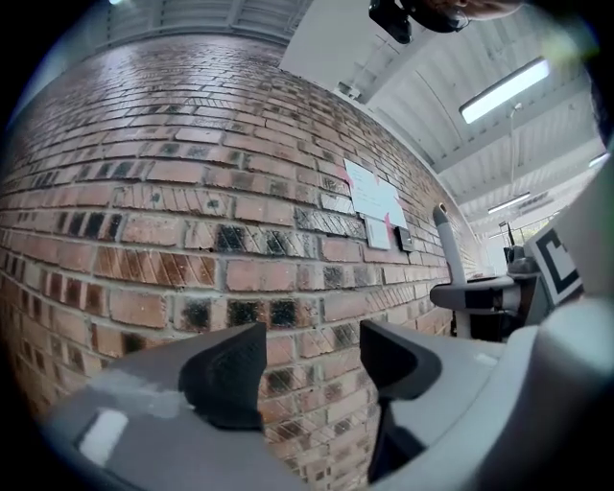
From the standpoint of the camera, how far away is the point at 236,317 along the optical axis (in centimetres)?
19.5

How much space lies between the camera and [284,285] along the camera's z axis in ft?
0.798

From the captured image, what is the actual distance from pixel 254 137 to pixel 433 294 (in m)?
0.463

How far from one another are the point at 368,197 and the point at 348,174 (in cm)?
9.7

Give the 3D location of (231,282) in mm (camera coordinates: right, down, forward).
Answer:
(-122, 48, 206)

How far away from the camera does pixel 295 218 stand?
28.9 centimetres

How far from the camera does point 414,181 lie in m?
0.769

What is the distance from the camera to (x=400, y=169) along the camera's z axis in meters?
0.695

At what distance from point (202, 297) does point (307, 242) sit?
0.672 ft

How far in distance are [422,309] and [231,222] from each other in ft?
2.092

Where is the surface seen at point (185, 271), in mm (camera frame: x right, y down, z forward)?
(-187, 31, 177)

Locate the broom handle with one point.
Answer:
(449, 258)

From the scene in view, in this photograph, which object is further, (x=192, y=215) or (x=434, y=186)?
(x=434, y=186)

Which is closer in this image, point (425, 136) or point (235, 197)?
point (235, 197)

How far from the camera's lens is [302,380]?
20.8 centimetres

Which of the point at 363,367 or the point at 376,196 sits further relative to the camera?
the point at 376,196

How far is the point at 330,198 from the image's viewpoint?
0.351 m

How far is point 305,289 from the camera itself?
0.259m
